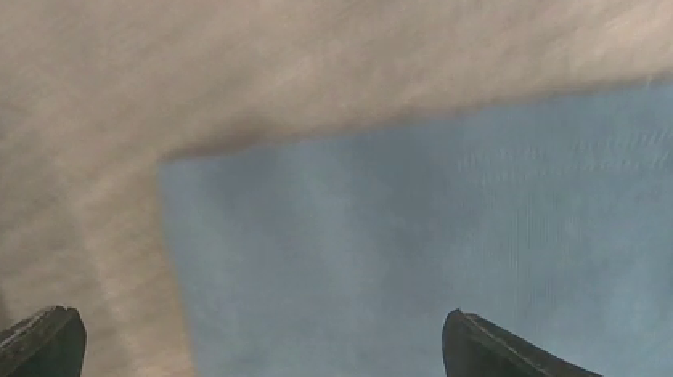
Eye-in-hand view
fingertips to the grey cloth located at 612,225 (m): 0.099
